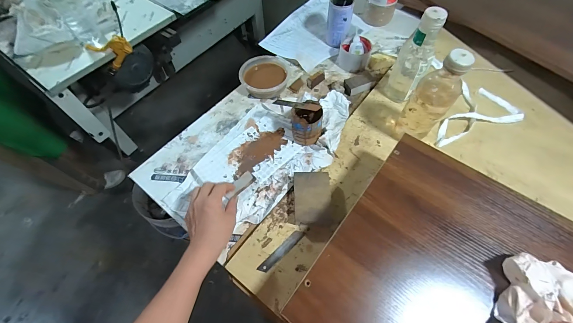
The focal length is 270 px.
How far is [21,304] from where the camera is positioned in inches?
47.81

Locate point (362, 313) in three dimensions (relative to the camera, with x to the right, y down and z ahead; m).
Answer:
(0.096, 0.190, 0.337)

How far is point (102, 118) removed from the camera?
1255 mm

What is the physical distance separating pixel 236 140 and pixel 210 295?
912 mm

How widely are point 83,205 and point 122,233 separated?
1.078 feet

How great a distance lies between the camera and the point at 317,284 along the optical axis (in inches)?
13.89

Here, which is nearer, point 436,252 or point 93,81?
point 436,252

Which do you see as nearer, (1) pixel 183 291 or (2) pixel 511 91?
(1) pixel 183 291

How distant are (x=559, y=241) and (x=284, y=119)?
513 millimetres

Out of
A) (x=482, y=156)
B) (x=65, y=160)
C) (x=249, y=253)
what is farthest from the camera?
(x=65, y=160)

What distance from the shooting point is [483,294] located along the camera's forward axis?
0.346 meters

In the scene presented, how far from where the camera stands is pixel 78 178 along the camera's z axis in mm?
1261

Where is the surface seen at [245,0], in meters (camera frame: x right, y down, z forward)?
(-0.245, -0.970, 1.619)

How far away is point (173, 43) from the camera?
0.986m

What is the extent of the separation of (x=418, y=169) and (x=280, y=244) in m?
0.265

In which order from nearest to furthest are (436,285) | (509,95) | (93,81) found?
(436,285) → (509,95) → (93,81)

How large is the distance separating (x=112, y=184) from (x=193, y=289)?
1409mm

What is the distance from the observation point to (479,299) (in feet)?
1.127

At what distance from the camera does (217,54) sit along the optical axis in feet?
5.913

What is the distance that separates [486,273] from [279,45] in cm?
70.6

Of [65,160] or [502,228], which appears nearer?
[502,228]

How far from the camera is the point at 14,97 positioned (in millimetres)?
1100

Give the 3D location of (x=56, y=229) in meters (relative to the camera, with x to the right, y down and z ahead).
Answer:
(-1.224, 0.360, 1.428)
